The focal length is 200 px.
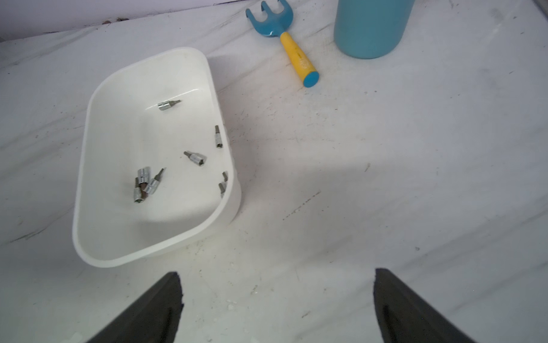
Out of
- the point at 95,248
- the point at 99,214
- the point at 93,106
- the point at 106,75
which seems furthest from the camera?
the point at 106,75

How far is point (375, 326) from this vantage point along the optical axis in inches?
7.38

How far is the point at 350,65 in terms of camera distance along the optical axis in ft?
0.995

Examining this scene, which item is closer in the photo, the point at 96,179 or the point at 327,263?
the point at 327,263

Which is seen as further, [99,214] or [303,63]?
[303,63]

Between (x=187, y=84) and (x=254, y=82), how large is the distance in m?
0.104

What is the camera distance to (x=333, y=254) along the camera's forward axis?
21.4 cm

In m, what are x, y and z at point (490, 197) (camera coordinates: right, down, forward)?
(0.225, 0.025, 0.210)

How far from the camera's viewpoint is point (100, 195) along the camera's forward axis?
23.2cm

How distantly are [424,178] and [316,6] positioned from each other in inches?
13.12

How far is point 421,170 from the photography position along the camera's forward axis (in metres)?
0.231

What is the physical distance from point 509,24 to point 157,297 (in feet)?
1.639

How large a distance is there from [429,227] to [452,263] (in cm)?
3.3

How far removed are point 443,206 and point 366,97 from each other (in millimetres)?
154

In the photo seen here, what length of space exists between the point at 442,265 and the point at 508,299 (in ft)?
0.167

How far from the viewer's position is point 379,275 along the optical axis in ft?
0.303

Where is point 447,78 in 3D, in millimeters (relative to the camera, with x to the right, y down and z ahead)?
(235, -117, 269)

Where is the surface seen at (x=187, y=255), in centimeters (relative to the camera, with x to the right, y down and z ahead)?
(-10.0, 9.0, 23.8)

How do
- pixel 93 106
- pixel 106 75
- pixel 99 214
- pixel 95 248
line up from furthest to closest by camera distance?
1. pixel 106 75
2. pixel 93 106
3. pixel 99 214
4. pixel 95 248

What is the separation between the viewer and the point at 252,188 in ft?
0.837

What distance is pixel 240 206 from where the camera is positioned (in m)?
0.249

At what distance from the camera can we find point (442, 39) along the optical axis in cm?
29.3

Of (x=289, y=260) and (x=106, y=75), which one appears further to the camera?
(x=106, y=75)
